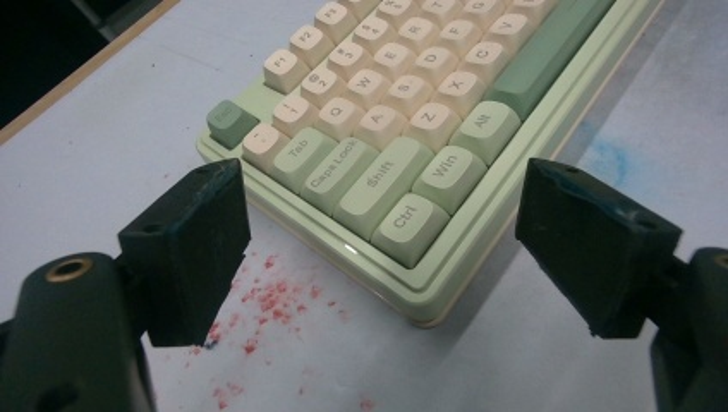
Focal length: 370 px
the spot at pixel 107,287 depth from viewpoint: 6.4 centimetres
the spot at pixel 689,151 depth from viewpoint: 13.4 centimetres
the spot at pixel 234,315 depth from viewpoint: 15.7 centimetres
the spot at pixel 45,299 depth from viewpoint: 6.1 centimetres
